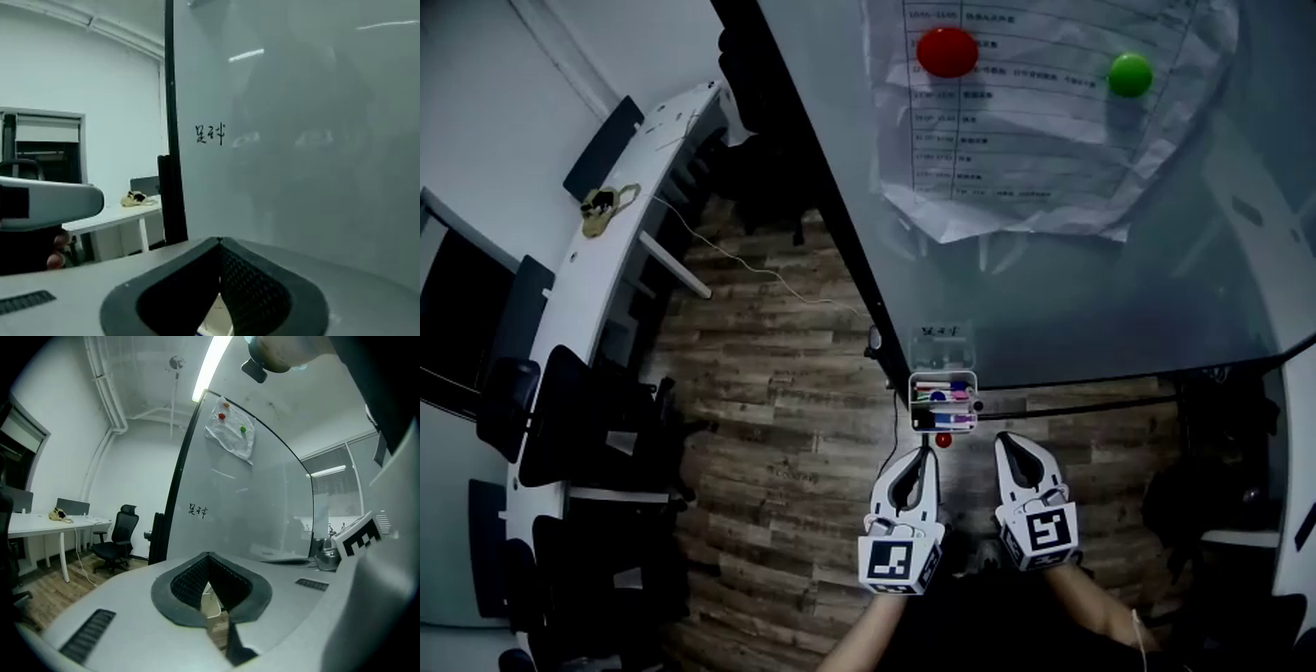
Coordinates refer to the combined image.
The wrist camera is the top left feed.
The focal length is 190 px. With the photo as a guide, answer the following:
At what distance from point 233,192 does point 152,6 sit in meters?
3.145

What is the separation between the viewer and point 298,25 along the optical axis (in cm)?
17.2

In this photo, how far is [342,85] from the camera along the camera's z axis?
0.517 ft

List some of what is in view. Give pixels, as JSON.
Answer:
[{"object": "box", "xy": [211, 333]}]

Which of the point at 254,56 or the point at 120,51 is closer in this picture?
the point at 254,56

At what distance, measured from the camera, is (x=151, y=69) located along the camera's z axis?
2.430 meters

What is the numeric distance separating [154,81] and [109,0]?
130.7 centimetres

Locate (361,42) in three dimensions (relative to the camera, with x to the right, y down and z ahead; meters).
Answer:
(0.160, -0.130, 0.139)

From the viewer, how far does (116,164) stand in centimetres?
209.4

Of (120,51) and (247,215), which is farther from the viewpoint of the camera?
(120,51)

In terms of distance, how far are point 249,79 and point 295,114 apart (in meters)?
0.072

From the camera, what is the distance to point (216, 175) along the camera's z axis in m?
0.253

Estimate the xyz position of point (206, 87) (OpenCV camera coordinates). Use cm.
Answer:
(-0.6, -11.3, 24.9)

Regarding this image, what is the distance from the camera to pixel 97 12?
4.848 ft

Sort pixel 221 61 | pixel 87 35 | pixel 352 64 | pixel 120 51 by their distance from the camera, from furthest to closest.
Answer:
pixel 120 51
pixel 87 35
pixel 221 61
pixel 352 64

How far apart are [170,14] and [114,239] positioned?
2243 mm

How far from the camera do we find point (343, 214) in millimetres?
170

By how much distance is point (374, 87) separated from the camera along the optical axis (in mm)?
140
